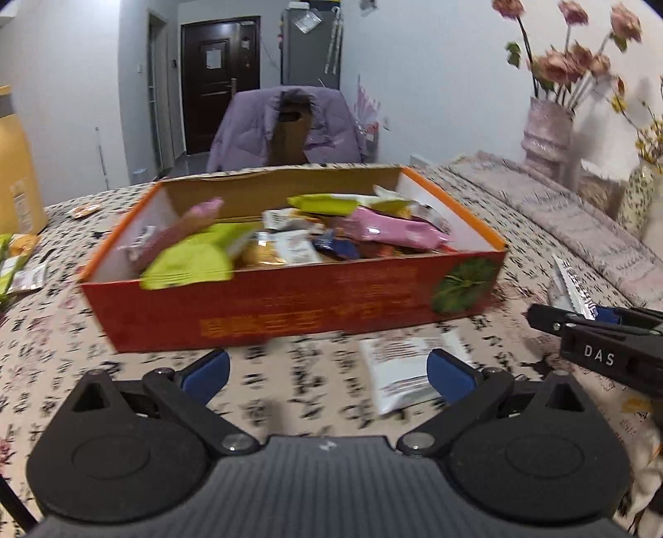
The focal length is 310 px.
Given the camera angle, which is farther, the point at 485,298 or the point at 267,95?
the point at 267,95

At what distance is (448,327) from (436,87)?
4.500ft

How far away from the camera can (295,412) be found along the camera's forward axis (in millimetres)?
179

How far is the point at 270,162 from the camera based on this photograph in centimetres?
114.4

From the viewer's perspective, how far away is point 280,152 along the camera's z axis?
113.1 cm

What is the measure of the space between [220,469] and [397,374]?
0.157m

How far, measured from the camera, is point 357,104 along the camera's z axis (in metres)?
2.209

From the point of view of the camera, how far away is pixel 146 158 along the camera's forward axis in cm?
259.2

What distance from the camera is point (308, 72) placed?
2500mm

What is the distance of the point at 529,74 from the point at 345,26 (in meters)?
2.309

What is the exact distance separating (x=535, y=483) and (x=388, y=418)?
0.147m

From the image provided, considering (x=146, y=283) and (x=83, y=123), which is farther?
(x=83, y=123)

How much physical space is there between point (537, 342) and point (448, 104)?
1.256 metres

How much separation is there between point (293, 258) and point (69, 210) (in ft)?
1.819

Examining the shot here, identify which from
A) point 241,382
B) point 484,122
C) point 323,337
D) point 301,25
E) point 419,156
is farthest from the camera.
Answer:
point 301,25

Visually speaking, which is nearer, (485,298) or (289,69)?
(485,298)

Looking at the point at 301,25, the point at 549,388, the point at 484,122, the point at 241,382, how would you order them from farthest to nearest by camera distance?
the point at 301,25
the point at 484,122
the point at 241,382
the point at 549,388

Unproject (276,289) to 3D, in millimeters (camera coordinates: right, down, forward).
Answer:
(-33, 8, 192)

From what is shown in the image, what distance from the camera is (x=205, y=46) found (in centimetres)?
325.8

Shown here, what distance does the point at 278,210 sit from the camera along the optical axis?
0.399 meters

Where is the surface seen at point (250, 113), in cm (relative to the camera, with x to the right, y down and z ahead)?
(-29.8, -61.7, 103.1)

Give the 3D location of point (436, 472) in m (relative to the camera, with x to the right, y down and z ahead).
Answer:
(0.020, 0.037, 0.048)

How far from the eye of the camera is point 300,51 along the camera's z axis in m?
2.362
